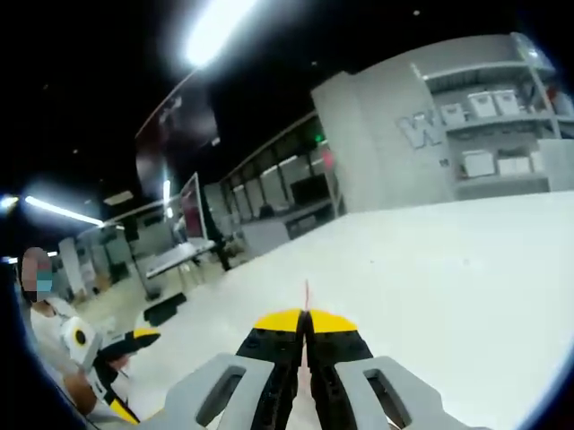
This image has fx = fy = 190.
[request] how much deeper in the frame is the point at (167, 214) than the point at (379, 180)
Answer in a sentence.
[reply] Along the optical axis, the point at (167, 214) is offset behind the point at (379, 180) by 1.56 m.
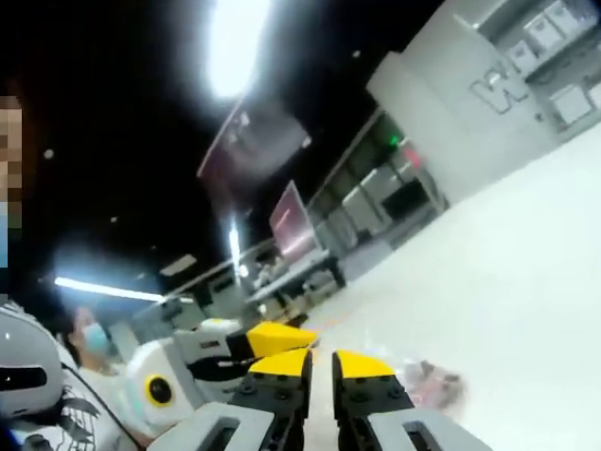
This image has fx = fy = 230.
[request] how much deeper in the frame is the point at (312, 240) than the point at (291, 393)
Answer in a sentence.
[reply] Along the optical axis, the point at (312, 240) is offset behind the point at (291, 393) by 0.64 m.
